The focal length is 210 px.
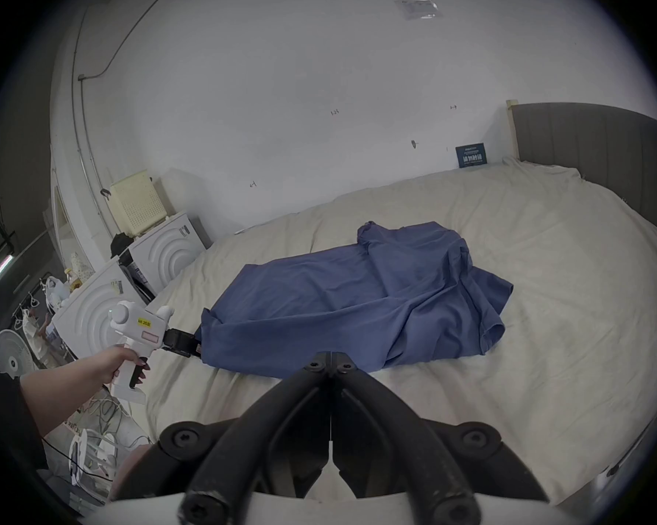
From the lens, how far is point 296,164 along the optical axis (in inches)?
43.60

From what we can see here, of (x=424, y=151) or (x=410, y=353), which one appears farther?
(x=424, y=151)

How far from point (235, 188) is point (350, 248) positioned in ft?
3.67

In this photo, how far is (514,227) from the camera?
34.2cm

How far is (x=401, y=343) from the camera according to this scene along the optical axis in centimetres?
25.2

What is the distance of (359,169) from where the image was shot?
1.05m

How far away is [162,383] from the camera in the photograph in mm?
335

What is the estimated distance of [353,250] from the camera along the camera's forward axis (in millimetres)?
505

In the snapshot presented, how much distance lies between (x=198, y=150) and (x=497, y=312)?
1.70m

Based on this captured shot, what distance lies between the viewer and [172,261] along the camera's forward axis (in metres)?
1.15

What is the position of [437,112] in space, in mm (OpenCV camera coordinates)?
(548, -759, 787)

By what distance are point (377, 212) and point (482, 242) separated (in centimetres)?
38.9

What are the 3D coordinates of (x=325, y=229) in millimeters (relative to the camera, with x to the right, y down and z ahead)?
(-12, -113, 718)

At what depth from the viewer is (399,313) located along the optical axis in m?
0.28

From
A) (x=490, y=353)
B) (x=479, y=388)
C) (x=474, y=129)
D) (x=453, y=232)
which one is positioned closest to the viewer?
(x=479, y=388)

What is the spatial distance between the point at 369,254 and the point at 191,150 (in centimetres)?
152.4

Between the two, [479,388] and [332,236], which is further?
[332,236]

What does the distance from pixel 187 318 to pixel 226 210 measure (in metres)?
1.05

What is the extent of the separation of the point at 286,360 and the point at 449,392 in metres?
0.23

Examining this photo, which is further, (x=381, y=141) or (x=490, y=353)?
(x=381, y=141)

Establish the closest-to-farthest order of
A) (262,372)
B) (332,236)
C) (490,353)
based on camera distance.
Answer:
(490,353), (262,372), (332,236)

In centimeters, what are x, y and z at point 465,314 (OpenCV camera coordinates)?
(17.8, 6.8, 22.9)

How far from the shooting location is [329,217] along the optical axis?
832 millimetres
